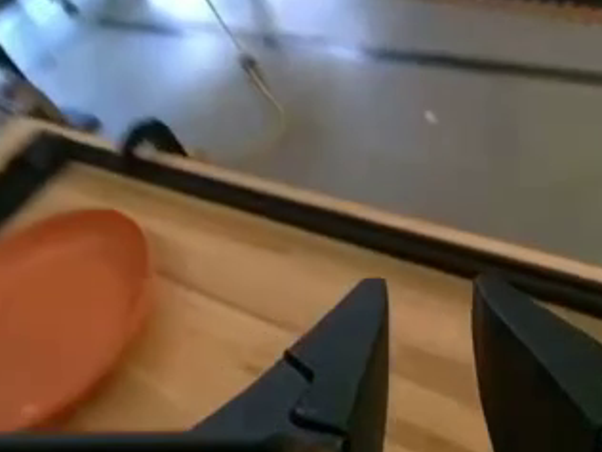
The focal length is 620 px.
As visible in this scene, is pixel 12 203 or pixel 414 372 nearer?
pixel 414 372

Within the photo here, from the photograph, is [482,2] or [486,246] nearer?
[486,246]

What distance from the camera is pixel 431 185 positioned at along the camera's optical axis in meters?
1.812

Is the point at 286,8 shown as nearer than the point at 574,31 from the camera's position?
No

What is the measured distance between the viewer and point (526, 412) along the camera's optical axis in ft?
0.254

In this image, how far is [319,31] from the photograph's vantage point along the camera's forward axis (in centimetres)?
262.5

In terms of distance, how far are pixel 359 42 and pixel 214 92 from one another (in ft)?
2.047

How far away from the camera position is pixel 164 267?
24.55 inches

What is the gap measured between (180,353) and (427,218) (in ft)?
4.182

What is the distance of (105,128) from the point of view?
266.0cm

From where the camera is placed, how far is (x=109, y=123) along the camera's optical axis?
2671 millimetres

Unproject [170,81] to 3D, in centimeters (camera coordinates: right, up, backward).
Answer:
(-55.7, 63.0, -273.7)

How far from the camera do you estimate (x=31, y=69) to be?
3298mm

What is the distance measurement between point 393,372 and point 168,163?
15.00 inches

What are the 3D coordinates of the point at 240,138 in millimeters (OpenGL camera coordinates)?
(-213, 322, -2293)

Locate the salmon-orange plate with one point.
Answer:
(25, 319)

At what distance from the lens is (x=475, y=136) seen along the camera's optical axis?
1.884 meters

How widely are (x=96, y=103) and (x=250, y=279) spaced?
2469 mm
